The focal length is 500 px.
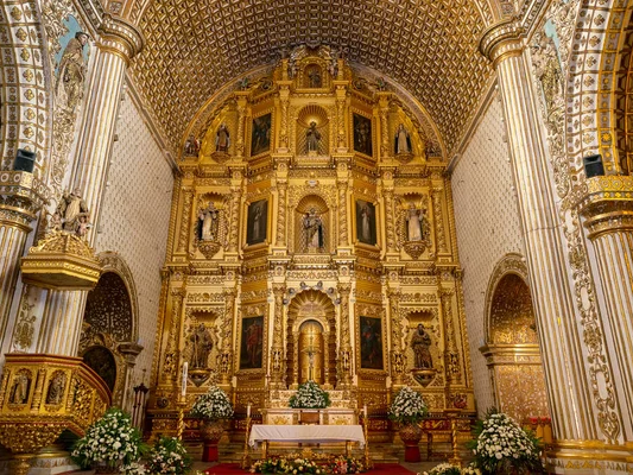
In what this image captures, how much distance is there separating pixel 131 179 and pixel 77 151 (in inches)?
163

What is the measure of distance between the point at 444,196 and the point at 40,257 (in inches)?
599

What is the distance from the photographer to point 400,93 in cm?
2185

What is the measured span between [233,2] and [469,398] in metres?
16.5

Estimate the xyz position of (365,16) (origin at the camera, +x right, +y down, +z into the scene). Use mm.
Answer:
(1901, -8656, 19699)

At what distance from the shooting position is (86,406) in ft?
31.1

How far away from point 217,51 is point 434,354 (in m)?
14.3

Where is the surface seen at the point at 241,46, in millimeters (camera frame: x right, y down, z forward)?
(-3086, -7857, 20748)

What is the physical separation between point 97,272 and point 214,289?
30.7 ft

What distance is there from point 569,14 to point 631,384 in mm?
7212

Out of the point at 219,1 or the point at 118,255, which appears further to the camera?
the point at 219,1

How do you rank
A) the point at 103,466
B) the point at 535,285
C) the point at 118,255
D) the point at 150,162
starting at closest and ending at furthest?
the point at 103,466, the point at 535,285, the point at 118,255, the point at 150,162

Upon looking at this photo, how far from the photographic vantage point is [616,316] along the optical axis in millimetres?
8836

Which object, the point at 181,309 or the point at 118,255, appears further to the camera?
the point at 181,309

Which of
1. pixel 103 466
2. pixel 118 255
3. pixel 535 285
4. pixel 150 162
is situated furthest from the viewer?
pixel 150 162

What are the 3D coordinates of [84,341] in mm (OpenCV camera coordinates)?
(-6836, 3067, 14826)

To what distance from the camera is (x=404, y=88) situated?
71.3 feet

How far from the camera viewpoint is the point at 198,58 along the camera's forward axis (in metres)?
19.5

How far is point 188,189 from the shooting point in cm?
2009

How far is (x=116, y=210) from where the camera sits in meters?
14.2

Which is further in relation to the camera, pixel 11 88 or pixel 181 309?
pixel 181 309

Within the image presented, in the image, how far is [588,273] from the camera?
9656 millimetres

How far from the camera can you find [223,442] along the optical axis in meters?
16.1
